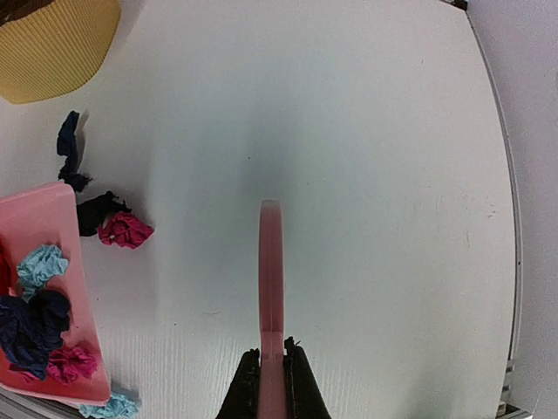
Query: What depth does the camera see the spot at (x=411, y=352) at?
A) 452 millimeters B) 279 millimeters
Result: B)
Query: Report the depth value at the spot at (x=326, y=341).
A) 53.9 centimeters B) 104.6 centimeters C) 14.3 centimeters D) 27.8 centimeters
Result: D)
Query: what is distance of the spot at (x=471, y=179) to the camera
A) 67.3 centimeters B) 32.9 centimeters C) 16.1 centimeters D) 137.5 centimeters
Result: B)
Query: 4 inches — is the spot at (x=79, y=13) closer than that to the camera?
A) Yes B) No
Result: B)
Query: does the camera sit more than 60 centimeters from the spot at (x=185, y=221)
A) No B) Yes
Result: A)
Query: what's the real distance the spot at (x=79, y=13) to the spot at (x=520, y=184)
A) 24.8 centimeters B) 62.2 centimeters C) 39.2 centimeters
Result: B)
